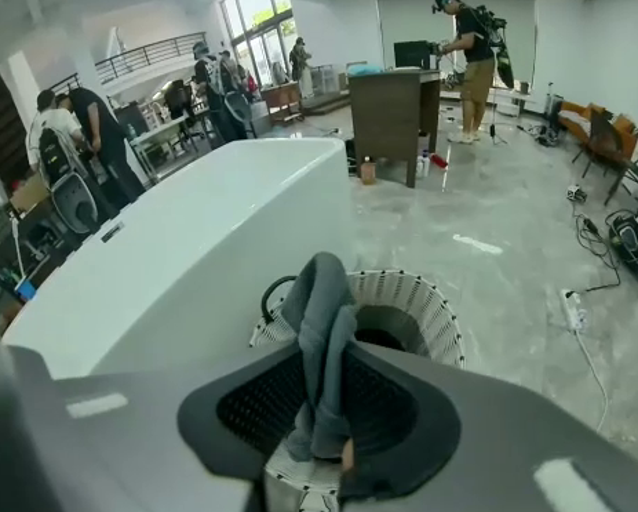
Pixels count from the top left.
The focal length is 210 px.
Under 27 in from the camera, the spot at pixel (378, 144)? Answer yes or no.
No
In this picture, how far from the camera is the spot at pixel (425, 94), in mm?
1368 mm
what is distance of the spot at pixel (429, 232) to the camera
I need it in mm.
1053 mm
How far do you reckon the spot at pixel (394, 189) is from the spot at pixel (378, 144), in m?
0.341 m
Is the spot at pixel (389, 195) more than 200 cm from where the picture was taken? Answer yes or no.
No
